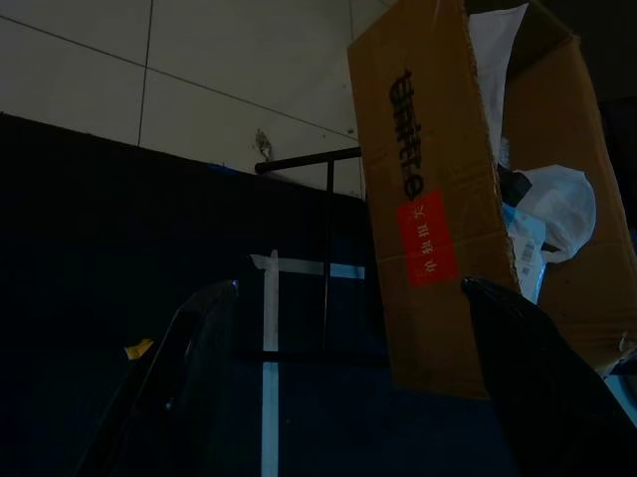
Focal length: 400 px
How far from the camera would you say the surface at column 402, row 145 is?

18.9 inches

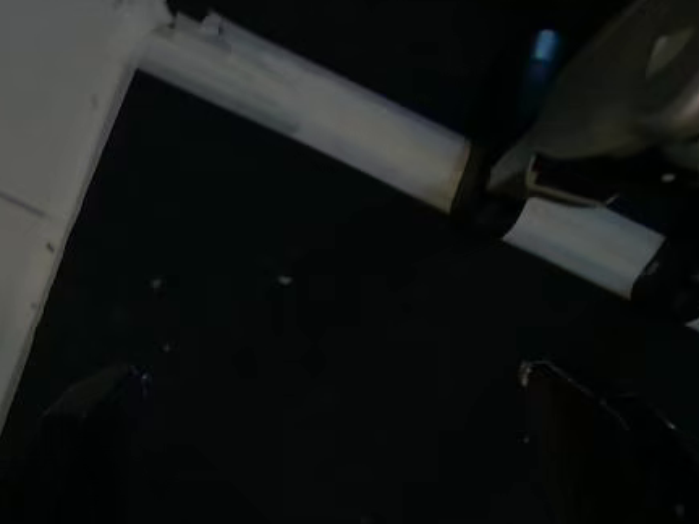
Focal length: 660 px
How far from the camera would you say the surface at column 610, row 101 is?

13.9 inches

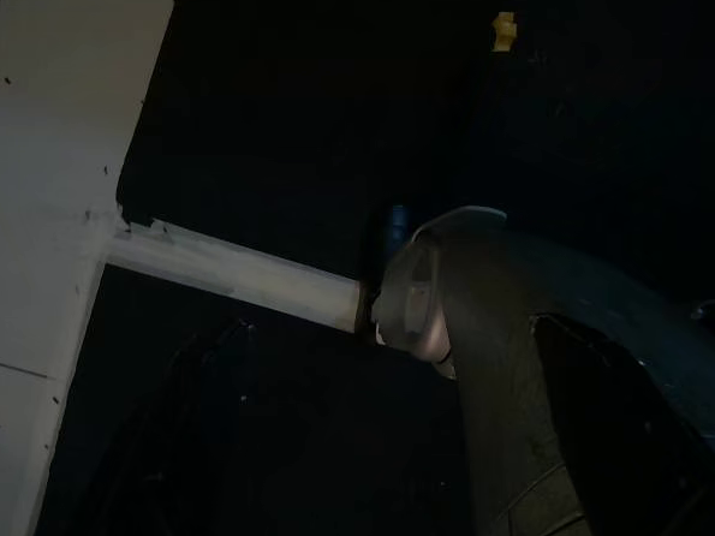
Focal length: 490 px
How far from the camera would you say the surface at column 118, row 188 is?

23.8 inches

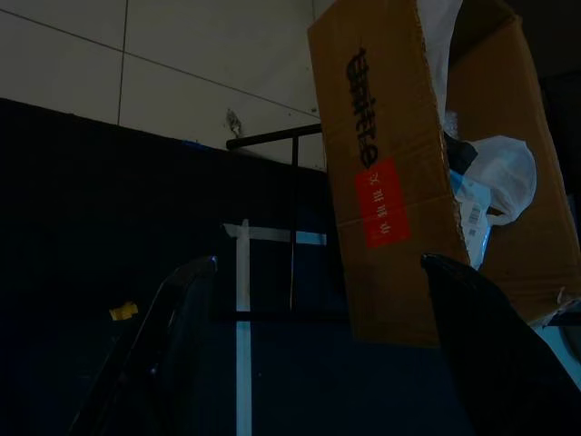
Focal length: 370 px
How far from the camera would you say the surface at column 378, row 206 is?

18.1 inches

